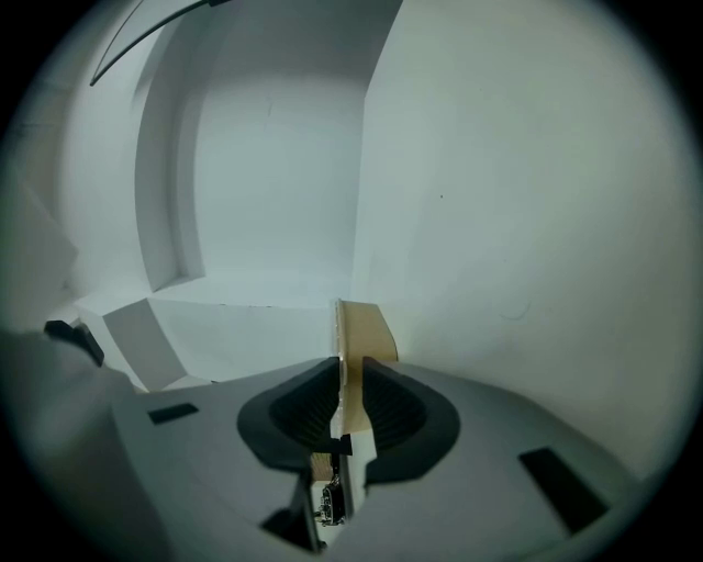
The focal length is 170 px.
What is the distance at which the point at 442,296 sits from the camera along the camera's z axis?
78 millimetres

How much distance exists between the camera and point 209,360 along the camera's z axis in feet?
1.526

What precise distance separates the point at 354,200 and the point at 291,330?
1.431 ft

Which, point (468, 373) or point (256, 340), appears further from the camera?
point (256, 340)

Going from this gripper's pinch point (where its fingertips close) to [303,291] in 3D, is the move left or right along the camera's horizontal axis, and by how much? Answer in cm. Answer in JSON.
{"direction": "left", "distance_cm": 13.8}

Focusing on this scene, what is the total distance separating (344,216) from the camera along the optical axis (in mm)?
509

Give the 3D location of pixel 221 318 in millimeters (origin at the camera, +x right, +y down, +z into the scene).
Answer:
(-379, 118, 406)

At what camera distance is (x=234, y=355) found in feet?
1.510

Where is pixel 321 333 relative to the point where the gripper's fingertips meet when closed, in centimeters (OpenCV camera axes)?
(-7.7, 10.3, 34.7)

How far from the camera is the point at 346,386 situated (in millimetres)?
108

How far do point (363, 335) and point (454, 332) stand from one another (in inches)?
2.76

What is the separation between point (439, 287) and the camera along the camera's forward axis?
8.1 centimetres

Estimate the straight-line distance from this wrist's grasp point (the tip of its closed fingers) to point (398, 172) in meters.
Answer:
0.161

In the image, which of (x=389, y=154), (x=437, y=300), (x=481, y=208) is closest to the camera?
(x=481, y=208)

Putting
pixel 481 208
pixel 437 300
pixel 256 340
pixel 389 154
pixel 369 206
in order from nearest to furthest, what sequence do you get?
1. pixel 481 208
2. pixel 437 300
3. pixel 389 154
4. pixel 369 206
5. pixel 256 340

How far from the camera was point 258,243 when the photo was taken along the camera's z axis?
20.11 inches

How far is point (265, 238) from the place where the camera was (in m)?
0.508

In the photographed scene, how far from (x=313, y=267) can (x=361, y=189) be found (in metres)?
0.328

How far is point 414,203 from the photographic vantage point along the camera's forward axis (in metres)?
0.108

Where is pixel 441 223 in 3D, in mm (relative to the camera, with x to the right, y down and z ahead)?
(49, -30, 81)

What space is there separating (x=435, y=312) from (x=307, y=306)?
0.378 meters

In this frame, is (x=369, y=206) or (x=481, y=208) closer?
(x=481, y=208)

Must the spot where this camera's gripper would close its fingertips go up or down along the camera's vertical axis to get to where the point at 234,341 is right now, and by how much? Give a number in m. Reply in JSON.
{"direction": "down", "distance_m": 0.147}

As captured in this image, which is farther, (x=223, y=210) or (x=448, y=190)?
(x=223, y=210)

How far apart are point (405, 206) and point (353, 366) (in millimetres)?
128

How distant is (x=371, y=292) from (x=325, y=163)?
17.63 inches

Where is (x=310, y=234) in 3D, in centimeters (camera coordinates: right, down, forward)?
(-13.2, -14.3, 51.9)
